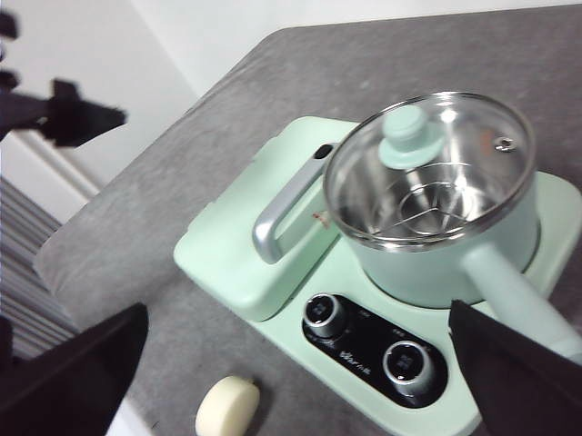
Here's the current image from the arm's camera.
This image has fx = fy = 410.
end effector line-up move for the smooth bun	left by 6.4 cm, down by 22.0 cm
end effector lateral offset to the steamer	right by 11.9 cm
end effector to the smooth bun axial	17.8 cm
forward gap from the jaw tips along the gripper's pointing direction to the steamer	22.8 cm
